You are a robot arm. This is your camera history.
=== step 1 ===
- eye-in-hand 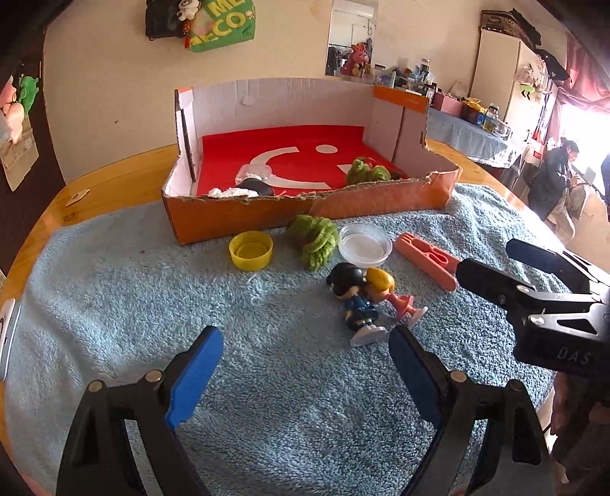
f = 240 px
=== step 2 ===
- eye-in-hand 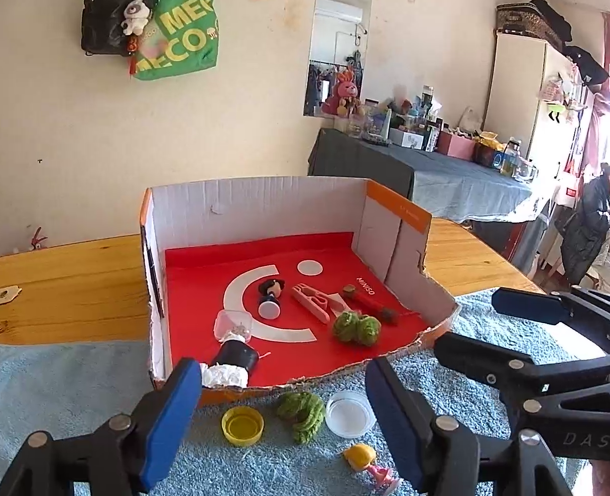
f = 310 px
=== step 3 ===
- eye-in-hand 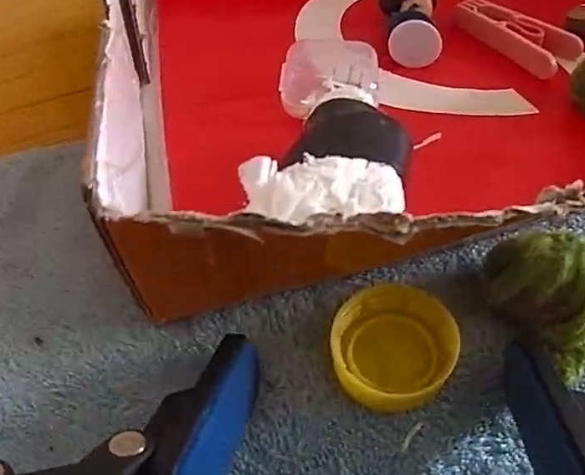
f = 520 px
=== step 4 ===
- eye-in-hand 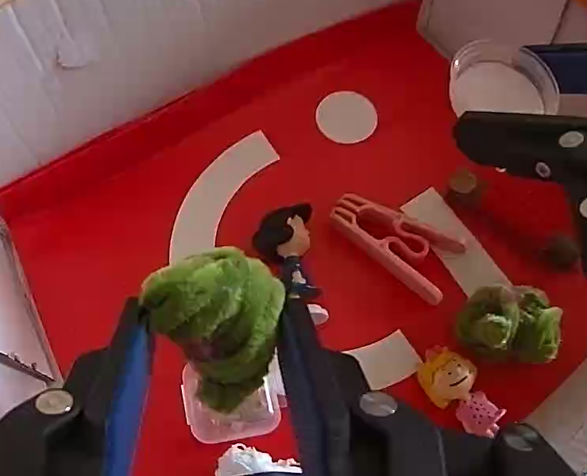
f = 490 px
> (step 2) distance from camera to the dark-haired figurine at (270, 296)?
11.8 inches
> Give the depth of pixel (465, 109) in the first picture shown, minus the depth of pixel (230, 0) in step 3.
30.8 inches
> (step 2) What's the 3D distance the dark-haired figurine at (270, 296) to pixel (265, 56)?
47.5 inches
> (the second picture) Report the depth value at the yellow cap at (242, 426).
7.6 inches
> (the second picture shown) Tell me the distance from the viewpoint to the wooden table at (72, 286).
12.1 inches
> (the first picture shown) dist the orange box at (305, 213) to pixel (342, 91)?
10.1 inches
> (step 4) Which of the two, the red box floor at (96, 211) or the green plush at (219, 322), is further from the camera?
the red box floor
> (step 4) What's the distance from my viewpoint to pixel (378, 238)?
8.4 inches
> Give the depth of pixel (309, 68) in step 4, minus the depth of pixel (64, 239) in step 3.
3.6 inches
